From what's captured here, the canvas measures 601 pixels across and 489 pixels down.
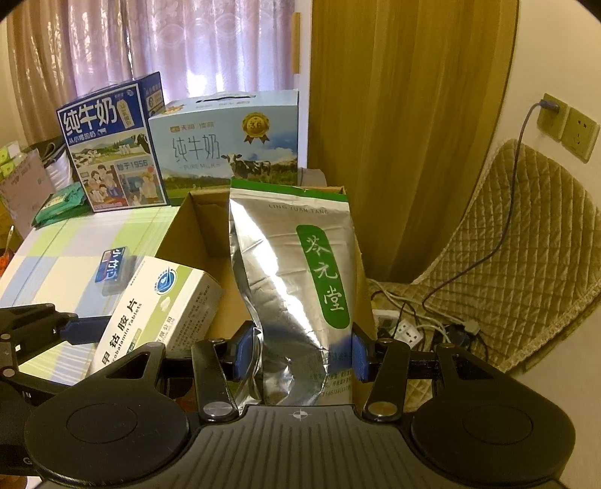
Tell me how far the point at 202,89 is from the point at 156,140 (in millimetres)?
999

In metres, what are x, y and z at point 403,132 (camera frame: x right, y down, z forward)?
(0.244, -0.301, 0.585)

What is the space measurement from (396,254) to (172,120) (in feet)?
2.462

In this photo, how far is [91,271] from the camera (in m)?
0.423

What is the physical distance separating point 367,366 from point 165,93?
1.544m

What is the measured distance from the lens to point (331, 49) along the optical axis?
1.469 ft

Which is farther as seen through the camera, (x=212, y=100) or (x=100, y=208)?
(x=100, y=208)

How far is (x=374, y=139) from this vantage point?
23.58 inches

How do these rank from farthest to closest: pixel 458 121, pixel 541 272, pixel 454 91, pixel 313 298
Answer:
pixel 458 121
pixel 454 91
pixel 541 272
pixel 313 298

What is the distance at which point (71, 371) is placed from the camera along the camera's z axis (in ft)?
0.951

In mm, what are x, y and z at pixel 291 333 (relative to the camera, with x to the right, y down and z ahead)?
(-3, 30, 115)

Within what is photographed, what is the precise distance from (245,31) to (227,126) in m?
0.983

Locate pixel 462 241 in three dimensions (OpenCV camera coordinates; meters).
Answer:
(0.438, -0.051, 0.669)

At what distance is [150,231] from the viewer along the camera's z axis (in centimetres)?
49.6

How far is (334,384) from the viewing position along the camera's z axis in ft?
0.366

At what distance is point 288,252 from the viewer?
0.128m

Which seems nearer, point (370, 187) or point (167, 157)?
point (167, 157)

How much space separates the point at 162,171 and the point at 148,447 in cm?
55.2

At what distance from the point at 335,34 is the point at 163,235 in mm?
524

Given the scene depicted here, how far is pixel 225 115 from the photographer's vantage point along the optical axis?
0.419 meters

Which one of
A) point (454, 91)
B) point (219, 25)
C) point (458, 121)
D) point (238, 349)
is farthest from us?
point (219, 25)

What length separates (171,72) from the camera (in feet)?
3.516
